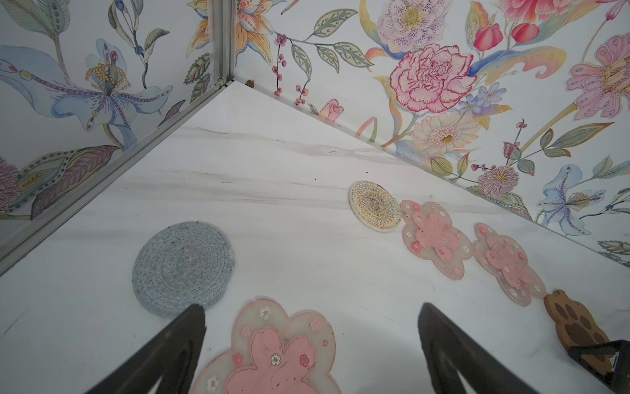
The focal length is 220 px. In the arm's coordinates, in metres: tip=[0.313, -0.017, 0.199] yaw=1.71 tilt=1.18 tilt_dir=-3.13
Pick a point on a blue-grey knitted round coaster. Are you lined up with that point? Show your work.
Blue-grey knitted round coaster: pixel (184, 261)
Where the gripper would land if it went straight down: (258, 361)
Offset right in the picture ≈ -0.100 m
Offset up in the picture ≈ 0.091 m
Picture right, in the arm's axes = (cos(yaw), sin(yaw)) = (cos(1.71), sin(1.71)) = (-0.139, 0.990)
Picture up, in the arm's axes = (-sin(yaw), cos(yaw)) = (-0.990, -0.139)
Move = offset right · picture right + offset up · picture up = -0.100 · (-0.139, 0.990) + 0.091 · (-0.990, -0.139) = (-0.076, -0.112) m
New position = tip + move = (0.313, -0.017) + (-0.076, -0.112) = (0.237, -0.129) m
Distance to move = √((-0.076)² + (-0.112)²) = 0.135 m
Lined up (within 0.02 m)? 0.135 ≥ 0.02, so no
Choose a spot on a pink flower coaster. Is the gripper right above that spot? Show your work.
Pink flower coaster: pixel (431, 238)
Where the gripper would land if it went straight down: (258, 361)
Offset right in the picture ≈ 0.296 m
Offset up in the picture ≈ 0.178 m
Picture right, in the arm's axes = (cos(yaw), sin(yaw)) = (cos(1.71), sin(1.71)) = (-0.139, 0.990)
Picture up, in the arm's axes = (-sin(yaw), cos(yaw)) = (-0.990, -0.139)
Move = offset right · picture right + offset up · picture up = 0.296 · (-0.139, 0.990) + 0.178 · (-0.990, -0.139) = (-0.217, 0.268) m
New position = tip + move = (0.313, -0.017) + (-0.217, 0.268) = (0.096, 0.251) m
Distance to move = √((-0.217)² + 0.268²) = 0.345 m
Lined up (within 0.02 m)? 0.345 ≥ 0.02, so no
